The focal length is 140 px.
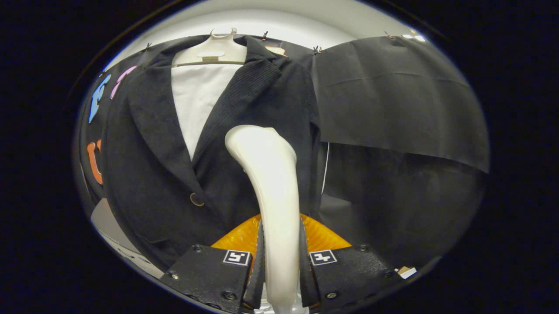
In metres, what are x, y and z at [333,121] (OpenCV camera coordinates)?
(0.278, -0.256, 0.718)

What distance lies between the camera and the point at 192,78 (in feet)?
0.421

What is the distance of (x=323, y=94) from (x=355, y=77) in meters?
0.238

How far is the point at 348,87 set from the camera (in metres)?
0.593

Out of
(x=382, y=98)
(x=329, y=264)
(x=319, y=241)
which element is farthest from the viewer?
(x=382, y=98)

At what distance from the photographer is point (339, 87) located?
635 mm

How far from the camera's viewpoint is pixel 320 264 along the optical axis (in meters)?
0.053

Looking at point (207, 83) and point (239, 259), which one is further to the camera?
point (207, 83)

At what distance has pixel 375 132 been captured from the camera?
21.42 inches

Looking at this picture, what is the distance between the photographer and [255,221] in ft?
0.384

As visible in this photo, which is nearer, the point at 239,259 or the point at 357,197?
the point at 239,259

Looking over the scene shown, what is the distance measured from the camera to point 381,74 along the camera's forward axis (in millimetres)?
419

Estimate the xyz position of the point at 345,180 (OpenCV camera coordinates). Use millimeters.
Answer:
(349, 113, 744)

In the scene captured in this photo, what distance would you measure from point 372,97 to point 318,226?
697 millimetres

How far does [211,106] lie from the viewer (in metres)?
0.147

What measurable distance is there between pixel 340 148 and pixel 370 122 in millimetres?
241

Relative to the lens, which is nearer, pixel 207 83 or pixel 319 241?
pixel 319 241

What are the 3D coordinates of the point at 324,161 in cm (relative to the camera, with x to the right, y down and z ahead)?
(24.3, -0.8, 81.9)

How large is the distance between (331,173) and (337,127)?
1.009 ft

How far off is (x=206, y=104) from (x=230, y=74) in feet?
0.200

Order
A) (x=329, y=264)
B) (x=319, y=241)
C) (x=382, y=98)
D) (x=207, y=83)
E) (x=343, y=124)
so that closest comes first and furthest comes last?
(x=329, y=264) → (x=319, y=241) → (x=207, y=83) → (x=382, y=98) → (x=343, y=124)

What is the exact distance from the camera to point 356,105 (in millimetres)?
591

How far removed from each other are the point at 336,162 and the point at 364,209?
34.8cm
